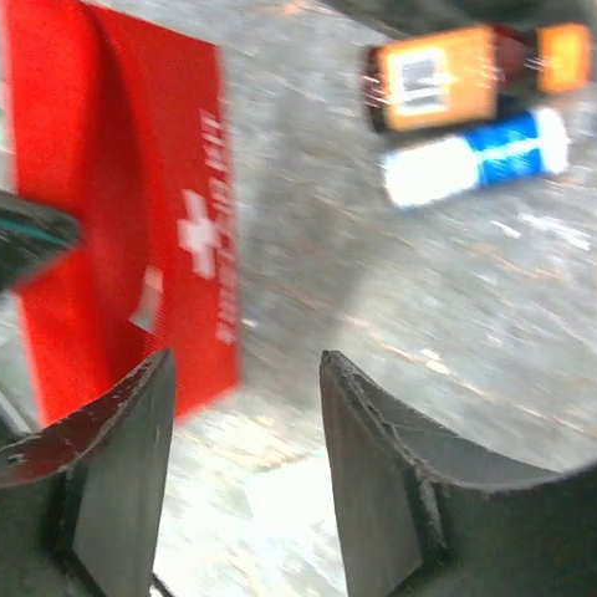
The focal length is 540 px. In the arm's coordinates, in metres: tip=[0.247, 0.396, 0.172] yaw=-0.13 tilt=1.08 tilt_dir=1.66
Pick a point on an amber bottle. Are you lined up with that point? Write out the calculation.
Amber bottle: pixel (443, 77)
Where the gripper would land if lowered vertically: (358, 370)
Gap right in the picture ≈ 0.054 m
Gap up in the picture ≈ 0.136 m
Picture right, in the arm's axes = (cos(yaw), sin(yaw)) = (cos(-0.13), sin(-0.13)) = (0.992, -0.130)
Picture up, in the arm's axes = (-sin(yaw), cos(yaw)) = (0.130, 0.992)
Move = gap right × picture right + gap up × picture up = 0.054 × (0.992, -0.130) + 0.136 × (0.130, 0.992) = (0.071, 0.128) m
Goal = tip + move = (0.247, 0.396) + (0.071, 0.128) = (0.318, 0.524) m
Distance to move = √(0.071² + 0.128²) = 0.146 m
Lined up (within 0.02 m)? 0.146 ≥ 0.02, so no
